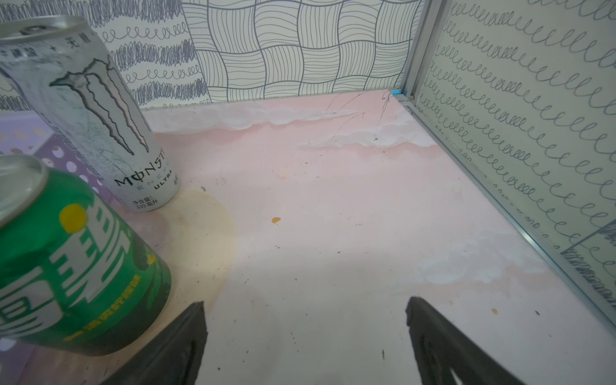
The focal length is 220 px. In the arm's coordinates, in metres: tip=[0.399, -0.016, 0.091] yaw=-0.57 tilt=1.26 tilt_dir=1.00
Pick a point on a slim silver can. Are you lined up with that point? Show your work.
Slim silver can: at (56, 64)
Going straight down, the gripper lands at: (305, 352)
Gap right in the image ≈ -0.152 m
Gap up in the image ≈ 0.107 m
Image right, in the arm's axes = (cos(yaw), sin(yaw)) = (cos(-0.57), sin(-0.57)) = (0.842, -0.540)
Image up, in the arm's axes = (-sin(yaw), cos(yaw)) = (0.540, 0.842)
Move = gap right * image right + gap up * image up = -0.152 * (0.842, -0.540) + 0.107 * (0.540, 0.842) = (-0.070, 0.172) m
Goal = tip + move = (0.399, -0.016) + (-0.070, 0.172) = (0.329, 0.156) m
Length of the move = sqrt((-0.070)^2 + 0.172^2) = 0.186 m
Lined up (within 0.02 m)? 0.186 >= 0.02, so no
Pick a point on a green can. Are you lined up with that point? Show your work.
Green can: at (86, 281)
Going straight down, the gripper lands at: (305, 352)
Gap right in the image ≈ -0.106 m
Gap up in the image ≈ 0.012 m
Image right, in the arm's axes = (cos(yaw), sin(yaw)) = (cos(-0.57), sin(-0.57)) = (0.842, -0.540)
Image up, in the arm's axes = (-sin(yaw), cos(yaw)) = (0.540, 0.842)
Move = gap right * image right + gap up * image up = -0.106 * (0.842, -0.540) + 0.012 * (0.540, 0.842) = (-0.083, 0.067) m
Goal = tip + move = (0.399, -0.016) + (-0.083, 0.067) = (0.316, 0.051) m
Length of the move = sqrt((-0.083)^2 + 0.067^2) = 0.107 m
Lined up (within 0.02 m)? 0.107 >= 0.02, so no
